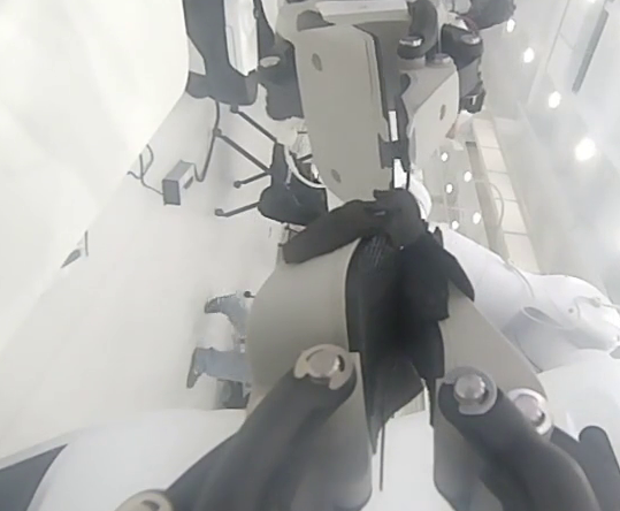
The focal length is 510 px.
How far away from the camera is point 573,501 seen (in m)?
0.065

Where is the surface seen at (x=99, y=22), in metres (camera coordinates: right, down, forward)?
(-0.187, -0.219, 0.534)

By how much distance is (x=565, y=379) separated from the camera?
18.03 inches

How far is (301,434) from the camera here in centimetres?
8.6

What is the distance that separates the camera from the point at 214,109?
3.102 metres

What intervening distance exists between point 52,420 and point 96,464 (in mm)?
1607

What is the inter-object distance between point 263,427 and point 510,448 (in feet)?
0.131

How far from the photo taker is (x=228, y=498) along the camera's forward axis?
7.6 centimetres

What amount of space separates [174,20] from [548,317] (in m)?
0.602

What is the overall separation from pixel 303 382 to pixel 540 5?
7302 mm

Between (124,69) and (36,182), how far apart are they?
0.192 m

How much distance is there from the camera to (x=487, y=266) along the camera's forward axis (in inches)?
23.34

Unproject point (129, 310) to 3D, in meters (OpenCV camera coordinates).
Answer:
(-0.726, 0.235, 2.392)

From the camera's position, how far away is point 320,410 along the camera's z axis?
3.53 inches

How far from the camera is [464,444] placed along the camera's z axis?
0.267 ft

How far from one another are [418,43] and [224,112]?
3.173 metres

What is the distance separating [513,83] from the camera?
6501 millimetres

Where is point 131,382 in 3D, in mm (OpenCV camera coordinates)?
(-750, 570, 2499)
